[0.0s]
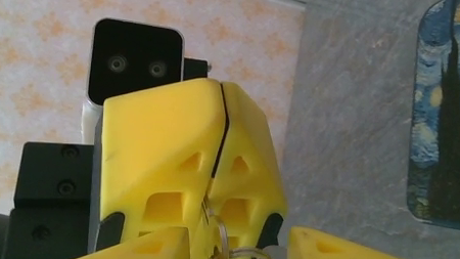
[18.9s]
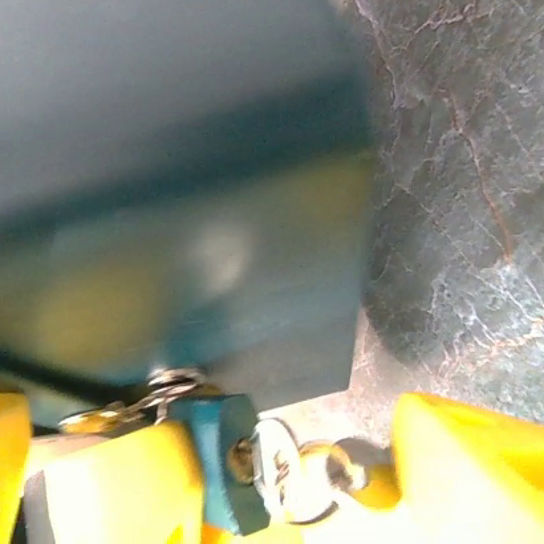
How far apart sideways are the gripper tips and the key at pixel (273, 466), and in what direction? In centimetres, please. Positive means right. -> 1.2
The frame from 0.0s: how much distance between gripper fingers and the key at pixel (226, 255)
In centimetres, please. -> 1.7
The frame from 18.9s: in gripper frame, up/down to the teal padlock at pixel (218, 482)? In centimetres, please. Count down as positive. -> 1.4
